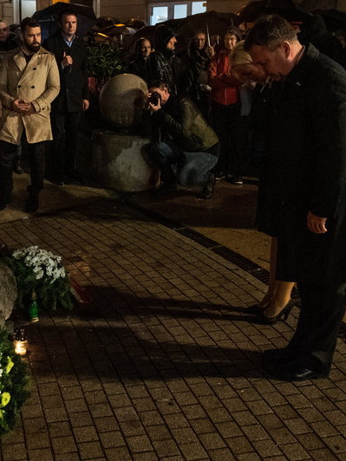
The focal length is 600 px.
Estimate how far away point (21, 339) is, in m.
4.062
